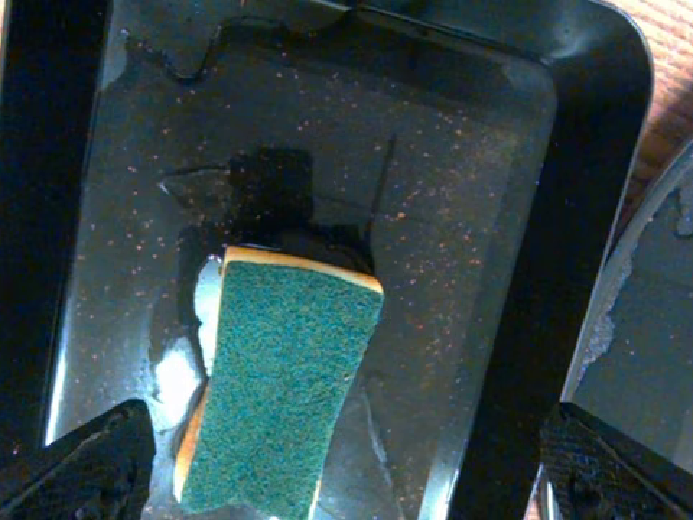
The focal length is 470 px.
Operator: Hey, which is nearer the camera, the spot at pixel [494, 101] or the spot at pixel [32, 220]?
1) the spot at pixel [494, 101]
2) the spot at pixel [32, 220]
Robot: 2
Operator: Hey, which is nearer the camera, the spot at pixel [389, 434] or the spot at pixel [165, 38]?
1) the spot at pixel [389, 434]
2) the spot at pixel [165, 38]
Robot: 2
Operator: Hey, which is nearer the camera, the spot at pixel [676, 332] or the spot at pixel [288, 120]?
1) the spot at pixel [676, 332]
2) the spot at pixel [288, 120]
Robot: 2
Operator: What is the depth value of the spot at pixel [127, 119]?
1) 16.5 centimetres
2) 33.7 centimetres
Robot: 1
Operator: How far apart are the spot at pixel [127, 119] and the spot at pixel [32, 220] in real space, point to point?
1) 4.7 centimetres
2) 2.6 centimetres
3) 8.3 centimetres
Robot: 1
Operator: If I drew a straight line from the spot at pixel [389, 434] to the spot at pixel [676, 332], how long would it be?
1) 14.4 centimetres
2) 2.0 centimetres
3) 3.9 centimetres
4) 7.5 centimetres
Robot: 1
